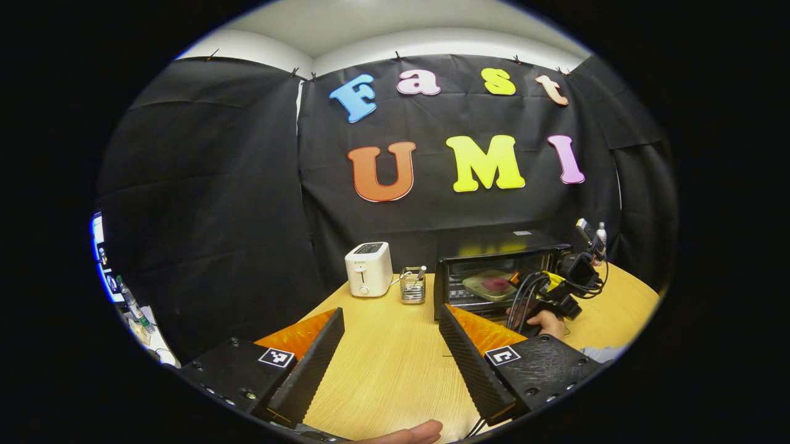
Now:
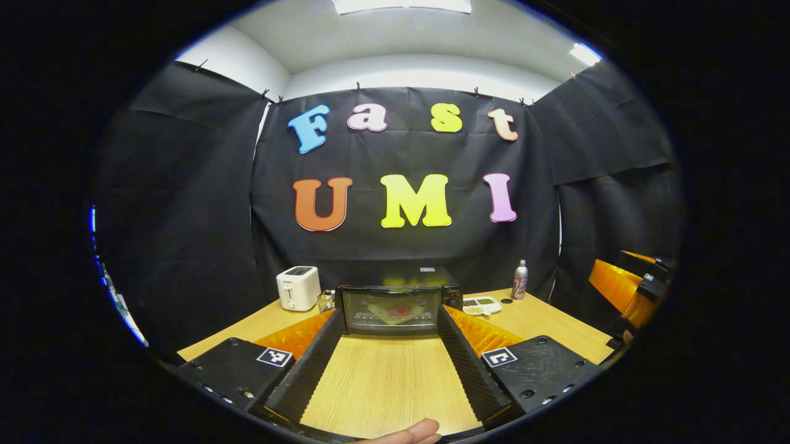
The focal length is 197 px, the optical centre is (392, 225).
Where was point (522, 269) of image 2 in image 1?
[601, 232]
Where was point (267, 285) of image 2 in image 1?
[327, 271]
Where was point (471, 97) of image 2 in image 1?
[514, 64]
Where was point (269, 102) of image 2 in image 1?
[301, 80]
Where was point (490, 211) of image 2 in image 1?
[560, 172]
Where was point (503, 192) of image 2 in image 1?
[568, 153]
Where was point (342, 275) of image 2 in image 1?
[416, 249]
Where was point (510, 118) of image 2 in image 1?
[556, 84]
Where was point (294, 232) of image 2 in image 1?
[354, 206]
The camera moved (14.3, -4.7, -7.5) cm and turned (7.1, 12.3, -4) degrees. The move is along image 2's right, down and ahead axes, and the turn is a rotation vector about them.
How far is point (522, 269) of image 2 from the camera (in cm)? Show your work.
Match in image 1: (601, 232)
Lens distortion: too large to triangulate
Estimated depth ≈ 61.7 cm
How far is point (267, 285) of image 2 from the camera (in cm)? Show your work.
Match in image 1: (327, 271)
Lens distortion: too large to triangulate
Estimated depth ≈ 87.7 cm
